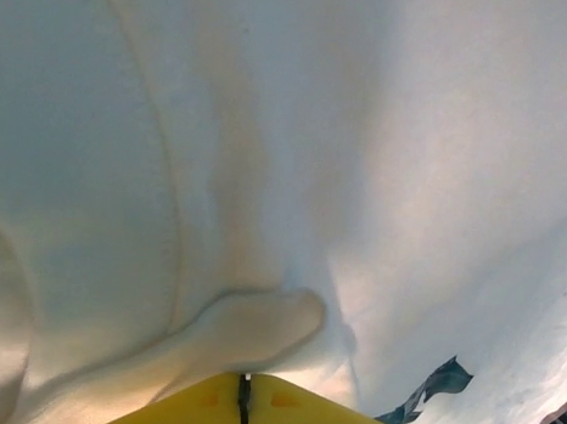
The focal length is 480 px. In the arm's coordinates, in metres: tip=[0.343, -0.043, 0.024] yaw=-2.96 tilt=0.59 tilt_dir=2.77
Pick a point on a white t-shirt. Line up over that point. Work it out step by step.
White t-shirt: at (251, 318)
Going straight down, the gripper lands at: (224, 365)
Error right in the picture ≈ 0.008 m
Error up in the picture ≈ 0.010 m
Picture right, in the arm's axes = (cos(yaw), sin(yaw)) = (cos(-2.96), sin(-2.96)) = (-0.984, -0.181)
Picture up, in the arm's axes = (-sin(yaw), cos(yaw)) = (0.181, -0.984)
Move = error right * picture right + error up * picture up = 0.008 * (-0.984, -0.181) + 0.010 * (0.181, -0.984) = (-0.006, -0.011) m
Target = tip + move = (0.343, -0.043) + (-0.006, -0.011) = (0.337, -0.054) m
Distance to move = sqrt((-0.006)^2 + (-0.011)^2) = 0.013 m
Lined up before the move (within 0.02 m)? 0.013 < 0.02, so yes
